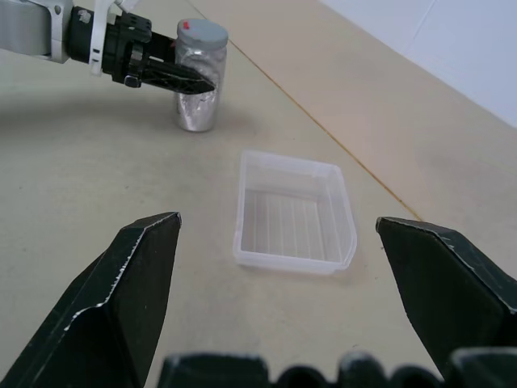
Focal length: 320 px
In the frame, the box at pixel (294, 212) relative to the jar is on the right.
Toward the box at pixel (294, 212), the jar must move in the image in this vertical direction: down.
